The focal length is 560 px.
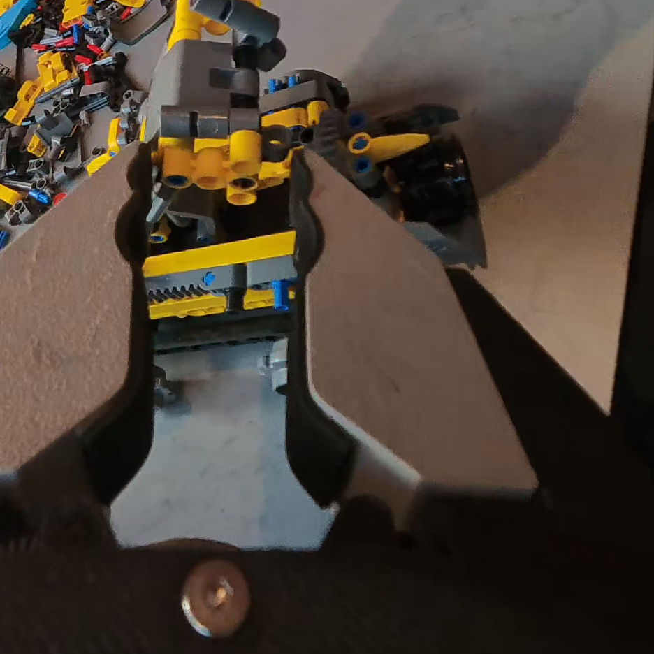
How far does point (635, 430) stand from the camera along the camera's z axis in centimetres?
33.2

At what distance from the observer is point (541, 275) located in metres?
0.209

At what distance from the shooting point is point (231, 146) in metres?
0.126

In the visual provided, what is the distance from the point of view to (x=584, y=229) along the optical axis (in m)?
0.208

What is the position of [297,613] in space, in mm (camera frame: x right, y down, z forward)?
(-4, 23, 56)

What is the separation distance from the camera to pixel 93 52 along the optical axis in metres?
0.315

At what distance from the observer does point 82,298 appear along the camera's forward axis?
0.082 metres

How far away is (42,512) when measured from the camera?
2.55 inches

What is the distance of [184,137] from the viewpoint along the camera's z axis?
4.93 inches

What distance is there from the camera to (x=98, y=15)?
0.294 metres
